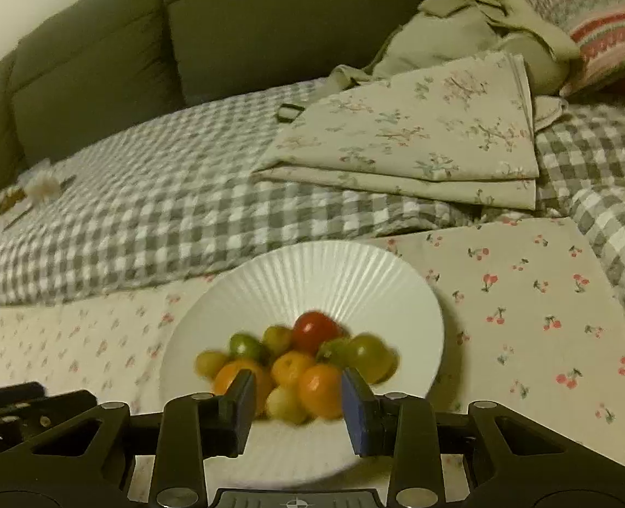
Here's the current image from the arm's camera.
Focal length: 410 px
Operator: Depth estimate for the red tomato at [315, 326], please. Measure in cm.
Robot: Close to 28.9 cm.
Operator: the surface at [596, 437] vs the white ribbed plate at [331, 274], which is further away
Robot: The white ribbed plate at [331, 274] is deeper.
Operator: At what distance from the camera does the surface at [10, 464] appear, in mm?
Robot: Close to 52 mm.
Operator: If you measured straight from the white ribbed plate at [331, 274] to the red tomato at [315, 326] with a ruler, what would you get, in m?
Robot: I'd say 0.061 m.
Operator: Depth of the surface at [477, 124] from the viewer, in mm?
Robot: Estimated at 407 mm.
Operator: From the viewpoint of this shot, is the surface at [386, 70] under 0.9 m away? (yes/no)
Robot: yes
